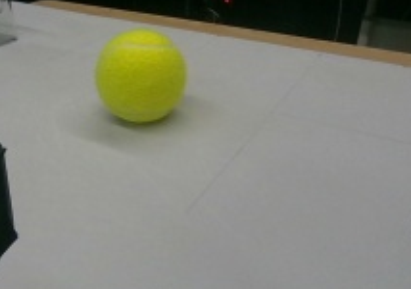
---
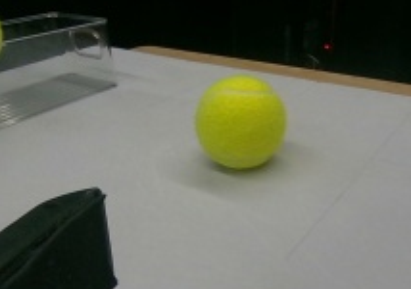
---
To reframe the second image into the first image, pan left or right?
Right

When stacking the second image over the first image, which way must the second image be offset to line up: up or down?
Up

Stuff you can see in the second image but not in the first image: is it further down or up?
Up

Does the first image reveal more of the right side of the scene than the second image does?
Yes

